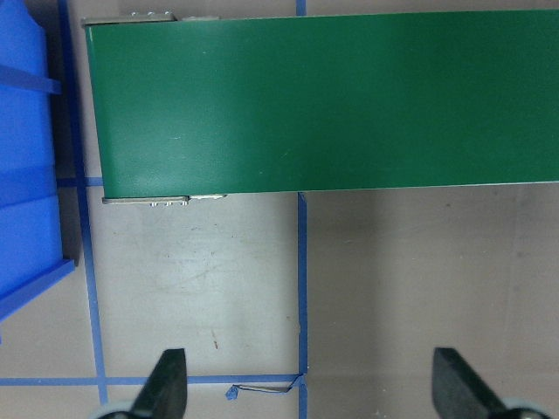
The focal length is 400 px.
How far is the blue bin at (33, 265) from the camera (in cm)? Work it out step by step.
True size: about 25.8 cm
Edges: (37, 24), (37, 295)
Size in the image = 295 - 24 = 271 px
Distance = focal length * true size / size in the image = 400 * 25.8 / 271 = 38.1 cm
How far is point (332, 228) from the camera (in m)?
0.451
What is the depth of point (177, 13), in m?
0.408
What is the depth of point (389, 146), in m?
0.367
